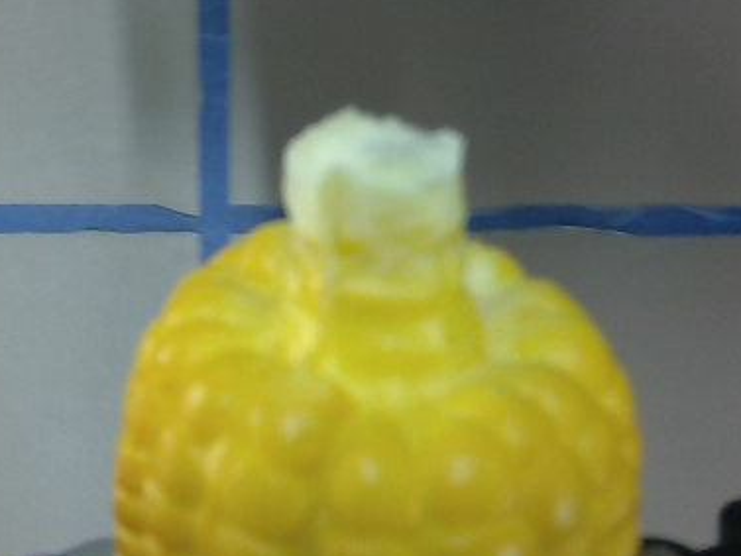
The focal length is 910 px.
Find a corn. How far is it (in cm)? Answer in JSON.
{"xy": [380, 423], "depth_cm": 10.4}
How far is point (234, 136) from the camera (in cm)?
29.3
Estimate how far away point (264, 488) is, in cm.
10.0
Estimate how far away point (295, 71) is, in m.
0.289
